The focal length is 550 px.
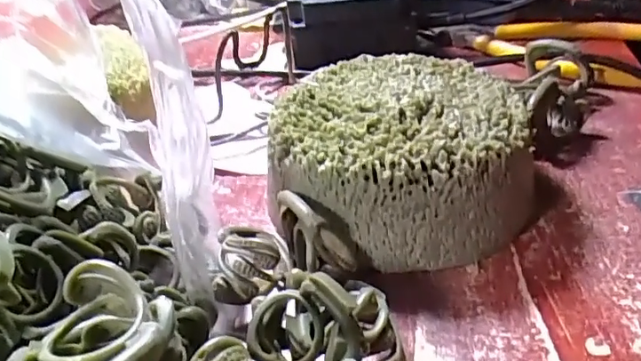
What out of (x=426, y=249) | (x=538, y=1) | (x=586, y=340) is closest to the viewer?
(x=586, y=340)

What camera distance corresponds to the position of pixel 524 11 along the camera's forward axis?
0.352 metres

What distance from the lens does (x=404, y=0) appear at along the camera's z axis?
0.326m

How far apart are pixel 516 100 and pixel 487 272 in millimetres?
71

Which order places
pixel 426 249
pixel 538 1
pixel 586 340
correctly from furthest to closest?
pixel 538 1, pixel 426 249, pixel 586 340

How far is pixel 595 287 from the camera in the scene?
0.185m

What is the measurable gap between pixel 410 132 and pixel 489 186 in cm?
3.4

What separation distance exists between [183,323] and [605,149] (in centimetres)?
20.6

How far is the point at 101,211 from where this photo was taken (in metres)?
0.206

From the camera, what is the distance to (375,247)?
0.195 m

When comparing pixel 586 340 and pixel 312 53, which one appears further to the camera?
pixel 312 53

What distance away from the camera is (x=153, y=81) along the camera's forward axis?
0.564 ft

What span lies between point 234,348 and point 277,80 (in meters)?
0.245

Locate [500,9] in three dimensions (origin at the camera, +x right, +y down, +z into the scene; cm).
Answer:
(11.4, -10.8, 34.7)

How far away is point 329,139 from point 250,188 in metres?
0.071

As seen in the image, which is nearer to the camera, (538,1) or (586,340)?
(586,340)

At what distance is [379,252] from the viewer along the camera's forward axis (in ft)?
0.641

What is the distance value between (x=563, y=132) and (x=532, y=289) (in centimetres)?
10.7

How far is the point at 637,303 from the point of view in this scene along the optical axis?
17.7cm

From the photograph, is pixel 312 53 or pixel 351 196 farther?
pixel 312 53

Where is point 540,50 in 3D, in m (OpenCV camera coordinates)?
(0.119, -0.070, 0.296)

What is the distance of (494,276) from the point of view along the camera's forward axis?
0.636 feet

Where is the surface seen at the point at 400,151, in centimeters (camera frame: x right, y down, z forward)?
(2.7, -1.0, 18.6)
